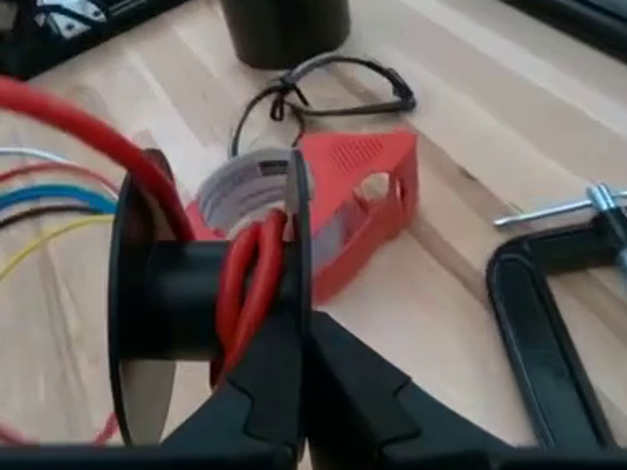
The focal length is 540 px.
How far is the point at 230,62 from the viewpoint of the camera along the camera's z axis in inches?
18.41

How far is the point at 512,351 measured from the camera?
27.0 cm

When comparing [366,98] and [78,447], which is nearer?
[78,447]

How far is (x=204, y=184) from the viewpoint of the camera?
0.309 meters

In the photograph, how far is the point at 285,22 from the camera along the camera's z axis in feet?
1.352

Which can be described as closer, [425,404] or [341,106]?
[425,404]

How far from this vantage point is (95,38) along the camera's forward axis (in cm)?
52.0

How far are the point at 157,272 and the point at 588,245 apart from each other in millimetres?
249

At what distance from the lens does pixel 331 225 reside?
27.4cm

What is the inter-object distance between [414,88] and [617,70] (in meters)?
0.133

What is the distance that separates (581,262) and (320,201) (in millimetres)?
141

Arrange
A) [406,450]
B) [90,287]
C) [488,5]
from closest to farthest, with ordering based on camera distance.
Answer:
[406,450], [90,287], [488,5]

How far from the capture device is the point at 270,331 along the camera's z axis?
0.090m

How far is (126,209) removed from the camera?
11.1cm

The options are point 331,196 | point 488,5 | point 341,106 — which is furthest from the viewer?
point 488,5

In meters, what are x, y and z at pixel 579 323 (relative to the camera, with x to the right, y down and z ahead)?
(0.132, 0.044, 0.282)

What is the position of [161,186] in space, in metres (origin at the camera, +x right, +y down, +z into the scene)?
(-0.034, -0.011, 0.115)

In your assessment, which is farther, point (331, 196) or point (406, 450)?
point (331, 196)

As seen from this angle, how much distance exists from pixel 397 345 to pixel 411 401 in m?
0.224

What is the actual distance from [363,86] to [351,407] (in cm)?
37.3

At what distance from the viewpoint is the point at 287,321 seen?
0.317 ft

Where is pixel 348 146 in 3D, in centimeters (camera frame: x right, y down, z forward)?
(1.8, -4.9, 29.9)

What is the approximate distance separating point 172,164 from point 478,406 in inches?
10.49
